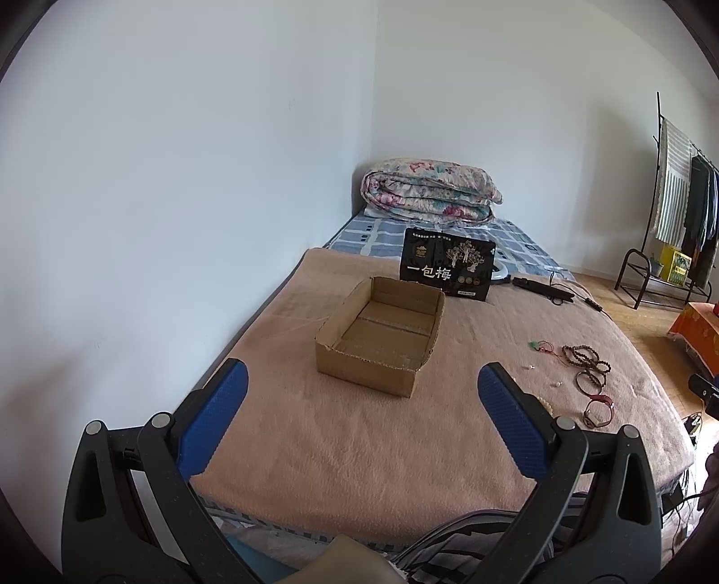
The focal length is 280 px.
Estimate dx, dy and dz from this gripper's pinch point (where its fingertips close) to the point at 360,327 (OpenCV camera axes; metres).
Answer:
(0.000, 0.052, 0.410)

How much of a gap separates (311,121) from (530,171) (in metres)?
1.629

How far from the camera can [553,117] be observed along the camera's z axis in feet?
4.434

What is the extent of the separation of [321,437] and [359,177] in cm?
143.9

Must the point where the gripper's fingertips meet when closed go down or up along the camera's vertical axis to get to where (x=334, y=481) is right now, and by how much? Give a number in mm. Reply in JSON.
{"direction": "down", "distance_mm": 199}

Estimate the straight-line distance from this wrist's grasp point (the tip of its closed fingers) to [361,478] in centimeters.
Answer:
24.2

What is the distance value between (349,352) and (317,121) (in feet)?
2.310

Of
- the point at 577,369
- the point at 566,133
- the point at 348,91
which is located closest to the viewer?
the point at 577,369

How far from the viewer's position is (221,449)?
0.282 meters

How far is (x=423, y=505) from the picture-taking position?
0.773 feet

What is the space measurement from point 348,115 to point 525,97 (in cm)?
133.0

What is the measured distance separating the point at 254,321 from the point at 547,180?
2049 mm

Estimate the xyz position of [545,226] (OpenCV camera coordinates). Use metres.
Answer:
(1.387, -0.425, 1.723)

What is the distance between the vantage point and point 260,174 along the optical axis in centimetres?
52.3

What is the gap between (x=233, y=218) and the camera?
0.461m

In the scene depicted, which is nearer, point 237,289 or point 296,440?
point 296,440

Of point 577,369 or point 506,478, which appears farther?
point 577,369

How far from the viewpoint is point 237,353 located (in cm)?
45.0

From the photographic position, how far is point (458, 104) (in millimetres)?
1486

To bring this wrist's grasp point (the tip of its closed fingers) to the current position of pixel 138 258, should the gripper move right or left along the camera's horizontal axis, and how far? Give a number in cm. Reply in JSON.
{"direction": "left", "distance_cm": 27.3}

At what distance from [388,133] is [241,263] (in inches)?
61.45

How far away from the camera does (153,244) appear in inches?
11.12

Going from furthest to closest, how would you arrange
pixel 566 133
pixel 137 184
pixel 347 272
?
1. pixel 566 133
2. pixel 347 272
3. pixel 137 184

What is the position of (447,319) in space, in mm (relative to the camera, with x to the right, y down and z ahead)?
(192, 80, 588)

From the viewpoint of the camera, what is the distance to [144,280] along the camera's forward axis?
10.81 inches

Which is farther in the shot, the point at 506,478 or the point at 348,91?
the point at 348,91

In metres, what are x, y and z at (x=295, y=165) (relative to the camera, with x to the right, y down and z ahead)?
(-0.174, -0.313, 0.682)
